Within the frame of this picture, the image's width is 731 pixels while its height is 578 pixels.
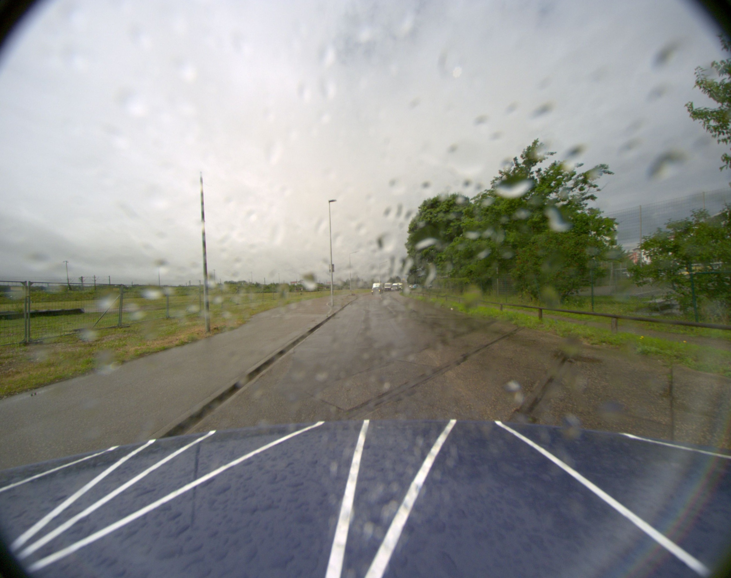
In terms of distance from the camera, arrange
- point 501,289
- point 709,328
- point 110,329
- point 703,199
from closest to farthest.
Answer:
point 709,328
point 110,329
point 703,199
point 501,289

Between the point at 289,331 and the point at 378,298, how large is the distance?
23655mm

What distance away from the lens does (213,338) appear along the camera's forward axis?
8597 mm

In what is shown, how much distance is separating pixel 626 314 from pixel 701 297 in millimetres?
4075

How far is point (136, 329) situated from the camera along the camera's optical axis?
1161cm

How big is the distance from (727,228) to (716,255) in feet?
6.51

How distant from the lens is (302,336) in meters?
8.64

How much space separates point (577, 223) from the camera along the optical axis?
15.3 m

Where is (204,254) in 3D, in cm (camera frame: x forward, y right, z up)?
(854, -542, 124)

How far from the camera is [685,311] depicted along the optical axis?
7796mm

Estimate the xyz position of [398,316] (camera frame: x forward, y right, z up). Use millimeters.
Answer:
(13464, 1678, -1277)

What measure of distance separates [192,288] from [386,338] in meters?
15.3

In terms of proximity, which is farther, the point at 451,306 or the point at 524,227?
the point at 524,227

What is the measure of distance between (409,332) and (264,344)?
4806 millimetres

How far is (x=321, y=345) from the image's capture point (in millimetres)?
7479

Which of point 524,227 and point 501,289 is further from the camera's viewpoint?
point 501,289

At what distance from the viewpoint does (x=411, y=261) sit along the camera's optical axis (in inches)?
1661

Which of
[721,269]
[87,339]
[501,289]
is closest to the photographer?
[721,269]

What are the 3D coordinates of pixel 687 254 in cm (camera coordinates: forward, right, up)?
(704, 880, 101)

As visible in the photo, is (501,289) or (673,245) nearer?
(673,245)

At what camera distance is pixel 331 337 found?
854 centimetres

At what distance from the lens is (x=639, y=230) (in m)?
17.0

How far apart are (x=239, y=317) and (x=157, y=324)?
12.3 ft
